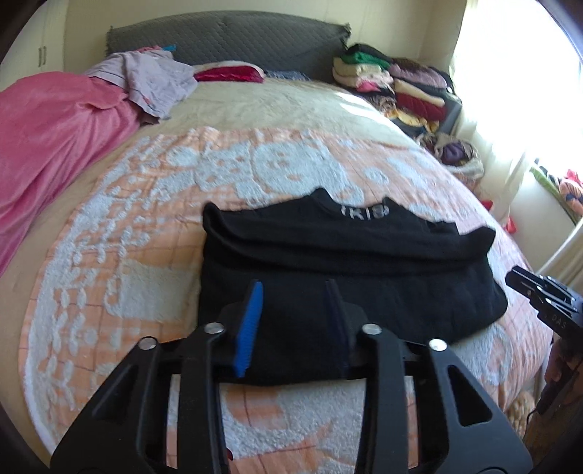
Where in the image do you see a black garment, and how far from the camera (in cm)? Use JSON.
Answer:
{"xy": [346, 263], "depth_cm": 22.9}

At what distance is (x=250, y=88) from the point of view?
3.277 feet

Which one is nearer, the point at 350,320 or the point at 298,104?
the point at 350,320

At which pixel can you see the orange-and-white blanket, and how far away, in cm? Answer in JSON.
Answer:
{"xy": [146, 226], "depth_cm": 25.7}

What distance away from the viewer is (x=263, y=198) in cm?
33.8

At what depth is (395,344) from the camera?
0.064 m

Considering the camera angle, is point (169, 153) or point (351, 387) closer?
point (351, 387)

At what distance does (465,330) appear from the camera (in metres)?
0.196

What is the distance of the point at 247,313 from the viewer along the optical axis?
0.292 ft

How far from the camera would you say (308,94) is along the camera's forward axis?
1014 mm

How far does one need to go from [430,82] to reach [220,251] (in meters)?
2.021

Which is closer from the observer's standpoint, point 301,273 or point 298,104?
point 301,273

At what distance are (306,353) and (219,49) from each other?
203.0cm

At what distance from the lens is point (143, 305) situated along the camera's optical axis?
188 mm

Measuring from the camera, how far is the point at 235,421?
0.131 m

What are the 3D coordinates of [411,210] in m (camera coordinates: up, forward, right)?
(0.042, 0.390, 0.232)

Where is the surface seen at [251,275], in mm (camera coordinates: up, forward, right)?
(-40, 202, -36)

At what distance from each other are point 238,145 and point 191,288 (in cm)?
34.7

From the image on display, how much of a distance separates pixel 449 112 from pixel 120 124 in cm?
211.2
